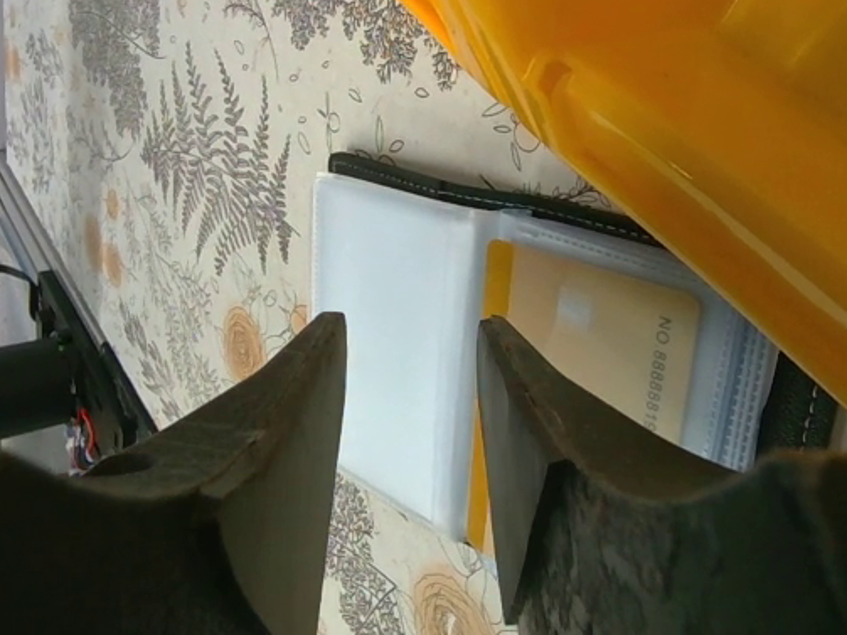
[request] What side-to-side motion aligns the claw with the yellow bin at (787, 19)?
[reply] Right: 6.6 cm.
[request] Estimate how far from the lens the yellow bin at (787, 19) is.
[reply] 12.7 cm.
